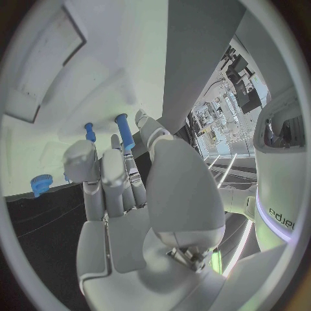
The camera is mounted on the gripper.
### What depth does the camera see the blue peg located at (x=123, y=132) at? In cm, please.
Somewhere near 12.4 cm.

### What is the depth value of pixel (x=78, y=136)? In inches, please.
Looks like 4.0 in.

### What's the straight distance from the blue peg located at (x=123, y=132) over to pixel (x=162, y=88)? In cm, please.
They're about 8.8 cm apart.

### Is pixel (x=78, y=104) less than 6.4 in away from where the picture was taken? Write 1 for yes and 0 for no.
1

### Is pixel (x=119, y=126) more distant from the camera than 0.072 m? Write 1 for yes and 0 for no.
1

